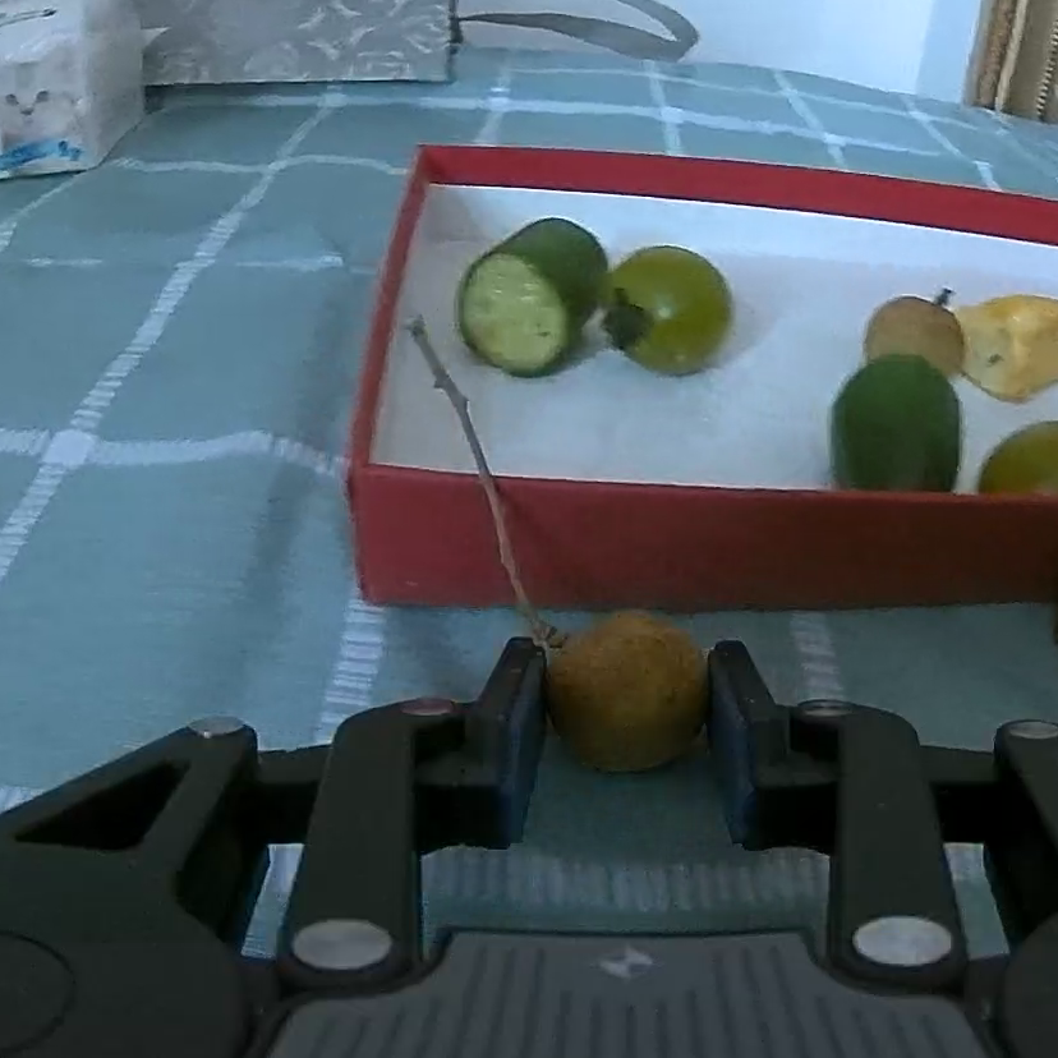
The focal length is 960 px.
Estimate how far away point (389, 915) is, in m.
0.064
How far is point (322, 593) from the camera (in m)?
0.184
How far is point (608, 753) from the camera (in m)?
0.145
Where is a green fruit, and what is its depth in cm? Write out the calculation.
Pixel: (900, 410)
Endpoints: (831, 422), (960, 422)
Span in pixels = 960 − 831 = 129 px
Actual span ≈ 3.1 cm
Depth = focal length × actual span / span in pixels = 960 × 3.1 / 129 = 23.1 cm
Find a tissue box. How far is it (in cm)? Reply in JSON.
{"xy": [33, 82], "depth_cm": 33.1}
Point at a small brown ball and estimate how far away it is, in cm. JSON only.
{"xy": [630, 676], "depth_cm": 14.2}
